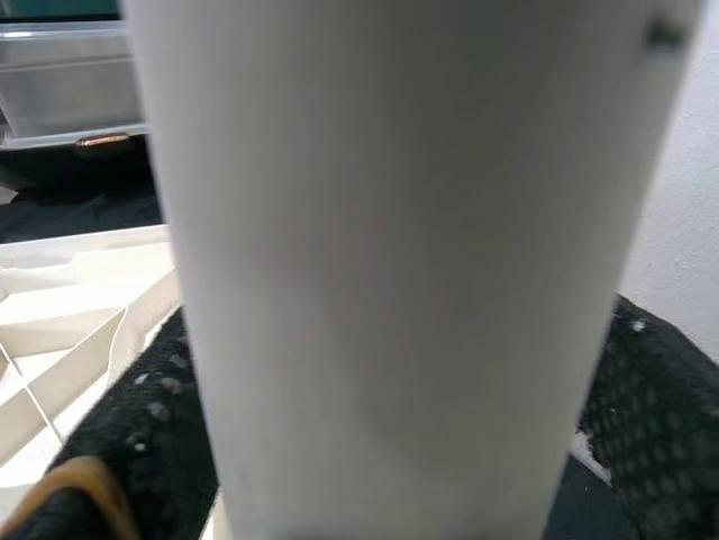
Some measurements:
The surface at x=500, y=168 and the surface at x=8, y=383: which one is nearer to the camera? The surface at x=500, y=168 is in front.
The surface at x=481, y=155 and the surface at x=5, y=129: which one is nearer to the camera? The surface at x=481, y=155 is in front.
